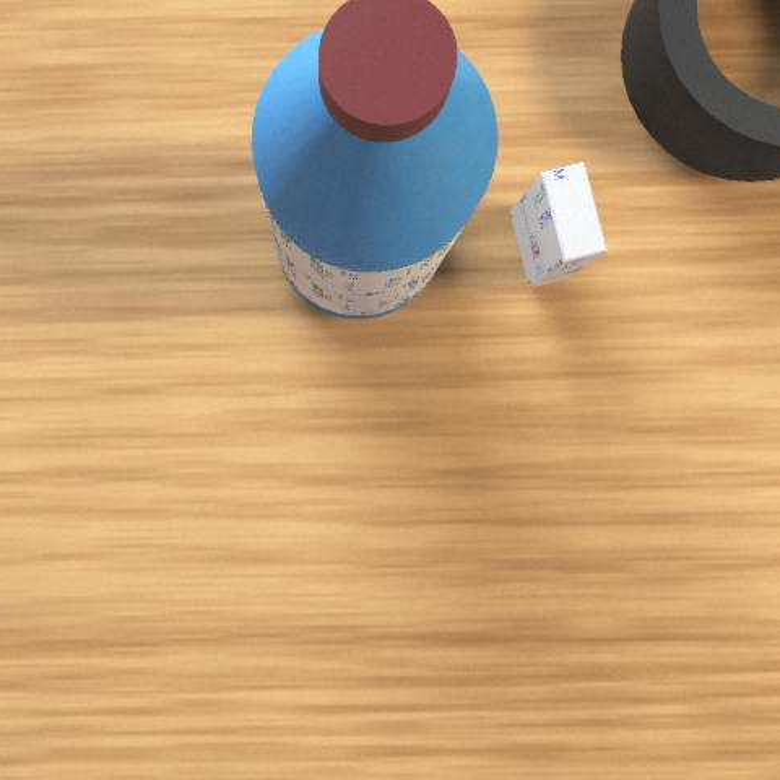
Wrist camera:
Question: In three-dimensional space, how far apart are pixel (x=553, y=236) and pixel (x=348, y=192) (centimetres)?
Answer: 12.9

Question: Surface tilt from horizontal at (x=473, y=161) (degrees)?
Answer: 62

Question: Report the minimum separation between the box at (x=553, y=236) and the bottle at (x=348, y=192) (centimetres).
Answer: 2.9

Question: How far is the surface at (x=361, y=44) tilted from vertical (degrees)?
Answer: 90

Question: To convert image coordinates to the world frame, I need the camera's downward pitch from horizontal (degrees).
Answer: 85

